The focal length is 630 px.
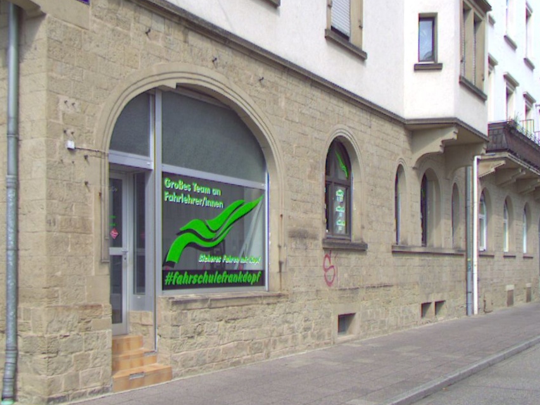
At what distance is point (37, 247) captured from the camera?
6.26 meters

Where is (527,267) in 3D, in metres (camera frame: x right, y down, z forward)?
(9.57, 2.39, 24.56)

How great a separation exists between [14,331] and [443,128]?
1113cm

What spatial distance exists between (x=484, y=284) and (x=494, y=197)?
296 centimetres

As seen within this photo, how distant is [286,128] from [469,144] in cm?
813

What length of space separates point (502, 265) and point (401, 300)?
8764 mm

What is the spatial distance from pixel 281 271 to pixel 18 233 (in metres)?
4.67

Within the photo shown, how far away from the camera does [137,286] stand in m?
8.09

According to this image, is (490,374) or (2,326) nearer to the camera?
(2,326)

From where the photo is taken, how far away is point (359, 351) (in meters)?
10.6

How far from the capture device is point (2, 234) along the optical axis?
255 inches

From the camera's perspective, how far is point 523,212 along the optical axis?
24263 mm

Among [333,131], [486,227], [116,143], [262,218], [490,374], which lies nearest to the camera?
[116,143]

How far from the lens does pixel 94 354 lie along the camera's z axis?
6577 millimetres

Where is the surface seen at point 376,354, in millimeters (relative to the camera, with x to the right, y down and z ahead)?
(1722, 2385, 10247)

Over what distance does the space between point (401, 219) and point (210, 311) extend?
756 cm

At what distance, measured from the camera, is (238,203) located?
10795 millimetres

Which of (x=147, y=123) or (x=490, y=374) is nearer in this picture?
(x=147, y=123)

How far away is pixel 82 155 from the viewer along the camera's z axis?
21.9 ft

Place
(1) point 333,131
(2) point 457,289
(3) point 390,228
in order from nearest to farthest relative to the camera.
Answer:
(1) point 333,131 → (3) point 390,228 → (2) point 457,289

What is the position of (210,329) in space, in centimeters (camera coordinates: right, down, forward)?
(-81, 164, 832)

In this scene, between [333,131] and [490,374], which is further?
[333,131]

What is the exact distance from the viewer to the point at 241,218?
1077 centimetres
